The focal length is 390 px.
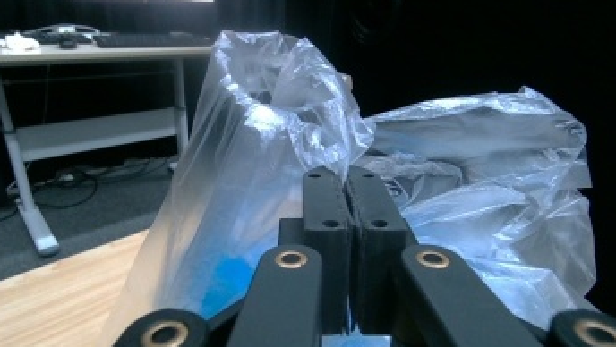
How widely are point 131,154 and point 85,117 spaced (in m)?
0.355

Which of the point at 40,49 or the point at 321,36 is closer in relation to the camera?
the point at 40,49

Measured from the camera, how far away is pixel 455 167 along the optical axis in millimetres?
174

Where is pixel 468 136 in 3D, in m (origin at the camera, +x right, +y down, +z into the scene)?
(0.070, -0.016, 0.171)

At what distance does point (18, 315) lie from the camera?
0.417 meters

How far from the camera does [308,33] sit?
5.724 feet

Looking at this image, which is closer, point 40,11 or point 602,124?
point 602,124

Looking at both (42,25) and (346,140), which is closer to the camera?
(346,140)

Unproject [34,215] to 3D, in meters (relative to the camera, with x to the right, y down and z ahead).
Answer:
(-1.151, 0.178, 1.598)

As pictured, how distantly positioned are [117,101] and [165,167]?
0.437 metres

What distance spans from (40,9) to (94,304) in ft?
5.812

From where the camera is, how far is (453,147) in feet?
0.565

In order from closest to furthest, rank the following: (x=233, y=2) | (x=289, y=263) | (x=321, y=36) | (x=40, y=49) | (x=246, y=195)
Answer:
(x=289, y=263) → (x=246, y=195) → (x=40, y=49) → (x=321, y=36) → (x=233, y=2)

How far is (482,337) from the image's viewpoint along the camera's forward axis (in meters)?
0.053

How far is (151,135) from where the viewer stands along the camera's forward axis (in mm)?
1948

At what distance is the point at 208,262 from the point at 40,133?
186.8 cm

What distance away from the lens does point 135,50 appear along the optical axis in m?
1.417

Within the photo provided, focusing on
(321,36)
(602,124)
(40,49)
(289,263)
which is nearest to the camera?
(289,263)

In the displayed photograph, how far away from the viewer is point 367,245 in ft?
0.260

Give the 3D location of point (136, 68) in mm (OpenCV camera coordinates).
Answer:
(-870, -532, 1955)

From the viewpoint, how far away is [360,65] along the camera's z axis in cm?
165.9

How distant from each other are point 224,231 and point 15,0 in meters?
2.012

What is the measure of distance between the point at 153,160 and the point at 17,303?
1926mm
